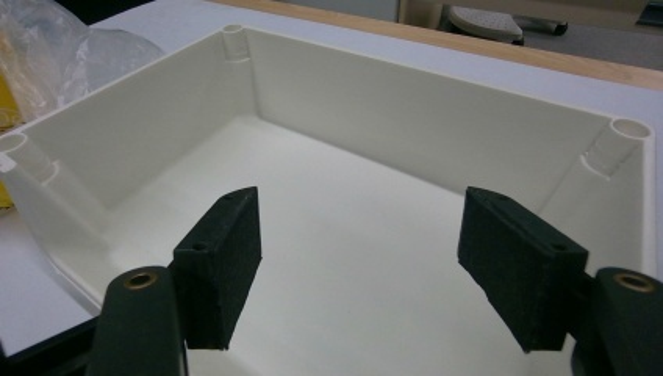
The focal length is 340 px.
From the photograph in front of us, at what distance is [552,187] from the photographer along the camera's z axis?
20.8cm

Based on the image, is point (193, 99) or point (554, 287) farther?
point (193, 99)

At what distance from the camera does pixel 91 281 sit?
0.181m

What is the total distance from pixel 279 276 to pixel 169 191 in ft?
0.381

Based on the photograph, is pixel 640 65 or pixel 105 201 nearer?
pixel 105 201

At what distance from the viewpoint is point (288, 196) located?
0.820ft

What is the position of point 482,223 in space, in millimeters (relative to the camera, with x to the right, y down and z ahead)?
(41, 10, 92)

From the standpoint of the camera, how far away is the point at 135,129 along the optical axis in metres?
0.239

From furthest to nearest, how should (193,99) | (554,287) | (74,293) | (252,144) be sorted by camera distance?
(252,144) > (193,99) > (74,293) > (554,287)

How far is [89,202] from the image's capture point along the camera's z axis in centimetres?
22.4

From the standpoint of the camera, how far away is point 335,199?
0.806 ft

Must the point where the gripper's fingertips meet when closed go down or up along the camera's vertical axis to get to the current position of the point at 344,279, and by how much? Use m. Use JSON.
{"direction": "down", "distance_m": 0.048}

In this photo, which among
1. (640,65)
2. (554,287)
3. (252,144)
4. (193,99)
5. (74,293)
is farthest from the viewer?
(640,65)

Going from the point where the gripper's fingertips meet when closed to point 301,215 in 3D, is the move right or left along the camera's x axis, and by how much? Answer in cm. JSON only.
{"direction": "left", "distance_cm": 3.0}

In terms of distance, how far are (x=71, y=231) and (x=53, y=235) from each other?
0.011 metres

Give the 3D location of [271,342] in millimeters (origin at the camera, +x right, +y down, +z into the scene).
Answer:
(-31, 81, 178)

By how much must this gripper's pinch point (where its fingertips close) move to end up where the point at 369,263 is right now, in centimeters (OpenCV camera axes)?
(1.5, 4.0, 9.6)

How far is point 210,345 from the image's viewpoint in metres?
0.071

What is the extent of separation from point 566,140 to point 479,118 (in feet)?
0.159

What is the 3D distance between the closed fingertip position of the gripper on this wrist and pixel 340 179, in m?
0.148

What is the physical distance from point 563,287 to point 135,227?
0.807 ft

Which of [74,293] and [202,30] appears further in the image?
[202,30]

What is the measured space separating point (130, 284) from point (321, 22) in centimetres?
49.2

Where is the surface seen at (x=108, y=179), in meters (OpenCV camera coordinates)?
(-0.154, -0.006, 0.235)

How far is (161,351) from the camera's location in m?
0.048

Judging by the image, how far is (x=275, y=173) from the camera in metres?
0.268

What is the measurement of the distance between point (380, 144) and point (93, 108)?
19.5 cm
